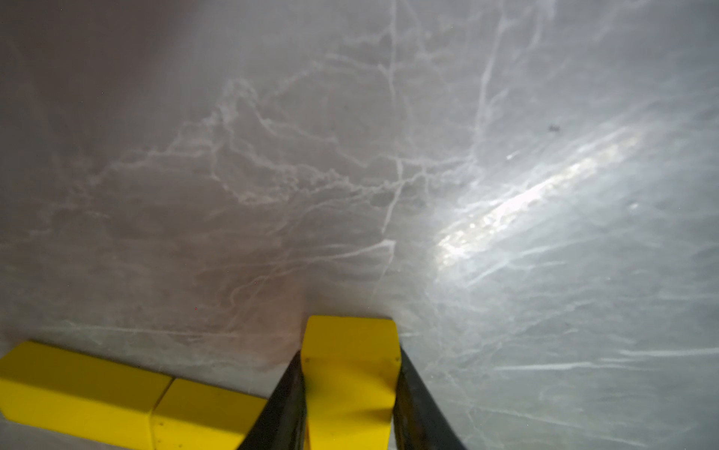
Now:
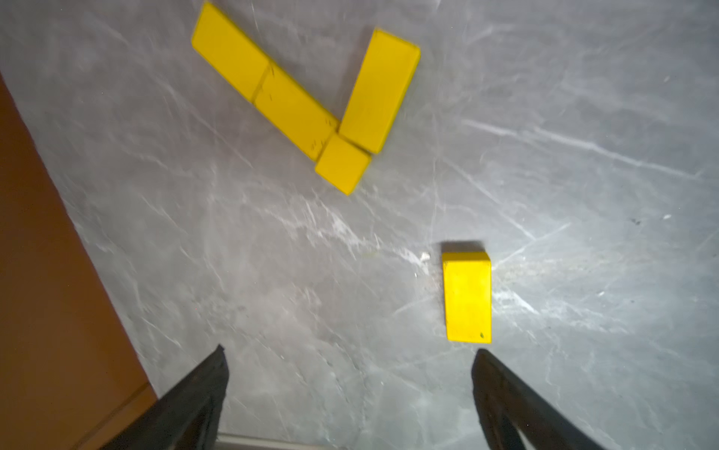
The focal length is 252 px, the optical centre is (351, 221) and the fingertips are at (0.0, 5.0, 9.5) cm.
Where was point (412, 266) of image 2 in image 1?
out of view
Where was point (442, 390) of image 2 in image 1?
out of view
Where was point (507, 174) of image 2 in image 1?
[588, 402]
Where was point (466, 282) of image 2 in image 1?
out of view
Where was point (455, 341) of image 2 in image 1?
out of view
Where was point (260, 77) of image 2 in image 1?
[149, 432]
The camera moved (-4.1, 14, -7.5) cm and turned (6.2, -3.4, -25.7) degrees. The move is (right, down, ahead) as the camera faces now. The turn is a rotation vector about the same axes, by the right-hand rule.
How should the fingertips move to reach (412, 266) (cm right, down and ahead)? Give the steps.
Same point in image 1: out of view, so can't triangulate
Estimated depth ~ 19.5 cm
Right of the camera ~ 4.7 cm
Down from the camera ~ 3.3 cm
Offset = (right, down, depth) - fingertips = (4.7, 3.3, 19.5) - (0.0, 5.0, 9.5) = (4.7, -1.7, 10.0) cm
Would closing now pinch that exact spot? no
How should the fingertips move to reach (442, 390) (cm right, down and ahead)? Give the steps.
Same point in image 1: out of view, so can't triangulate
Estimated depth ~ 21.7 cm
Right of the camera ~ 7.8 cm
Down from the camera ~ 13.6 cm
Offset = (right, down, depth) - fingertips = (7.8, 13.6, 21.7) - (0.0, 5.0, 9.5) = (7.8, 8.6, 12.2) cm
Would closing now pinch that exact spot? no
